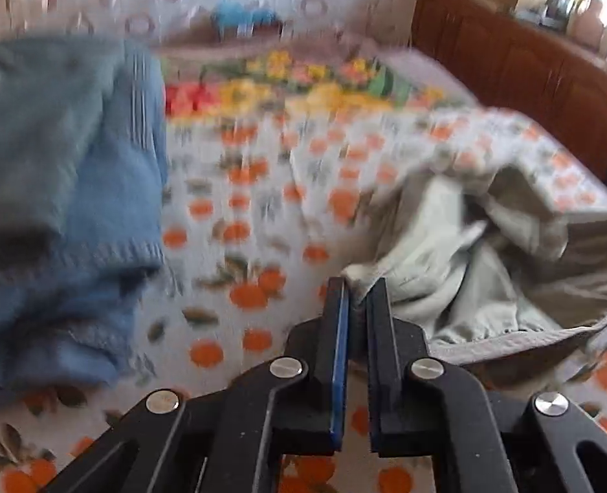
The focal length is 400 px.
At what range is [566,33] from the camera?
4.512ft

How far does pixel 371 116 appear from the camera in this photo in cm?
47.4

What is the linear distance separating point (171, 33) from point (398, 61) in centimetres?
118.8

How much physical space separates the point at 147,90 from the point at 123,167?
0.09m

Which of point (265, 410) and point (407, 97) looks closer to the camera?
point (265, 410)

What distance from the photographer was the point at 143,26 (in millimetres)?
1695

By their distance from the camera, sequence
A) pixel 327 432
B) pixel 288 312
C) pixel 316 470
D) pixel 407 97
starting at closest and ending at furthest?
1. pixel 327 432
2. pixel 316 470
3. pixel 288 312
4. pixel 407 97

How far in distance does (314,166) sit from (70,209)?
0.833 ft

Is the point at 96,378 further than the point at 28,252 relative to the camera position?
Yes

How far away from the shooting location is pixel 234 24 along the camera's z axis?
172.6 centimetres

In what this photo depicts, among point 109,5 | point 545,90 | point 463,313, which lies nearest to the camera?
point 463,313

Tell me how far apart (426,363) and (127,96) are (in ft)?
0.88

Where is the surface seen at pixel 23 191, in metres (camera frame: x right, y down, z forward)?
(-0.143, -0.021, 0.164)

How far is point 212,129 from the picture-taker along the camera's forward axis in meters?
0.43

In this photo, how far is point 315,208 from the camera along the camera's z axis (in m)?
0.35

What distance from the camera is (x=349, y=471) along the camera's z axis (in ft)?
0.66

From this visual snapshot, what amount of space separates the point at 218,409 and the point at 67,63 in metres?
0.29

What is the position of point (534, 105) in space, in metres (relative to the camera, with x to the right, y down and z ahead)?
(0.979, -0.589, 1.422)

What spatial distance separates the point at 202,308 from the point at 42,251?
0.12 metres

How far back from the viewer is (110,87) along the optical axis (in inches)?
10.03

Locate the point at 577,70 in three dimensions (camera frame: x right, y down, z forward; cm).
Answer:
(105.0, -66.3, 116.5)

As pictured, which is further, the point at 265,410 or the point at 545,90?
the point at 545,90

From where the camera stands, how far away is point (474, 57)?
5.533ft
